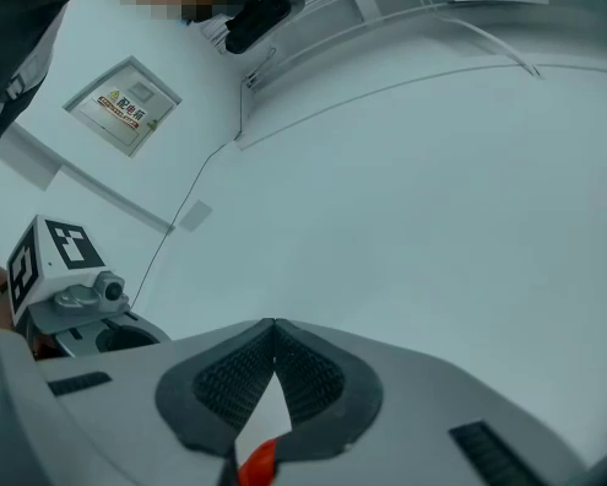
Question: How far is point (423, 248) from where the picture was taken?
Answer: 39.5 cm

Question: How far is point (339, 237) from where the picture was taken?
Answer: 50.8 cm

Question: How far is point (152, 298) from where the picture was taken?
Answer: 77.6 cm

Question: How far is point (389, 302) from where the picture was taken?
Answer: 39.1 cm

Question: How far is point (194, 166) from where the picture was taken?
Answer: 92.7 cm

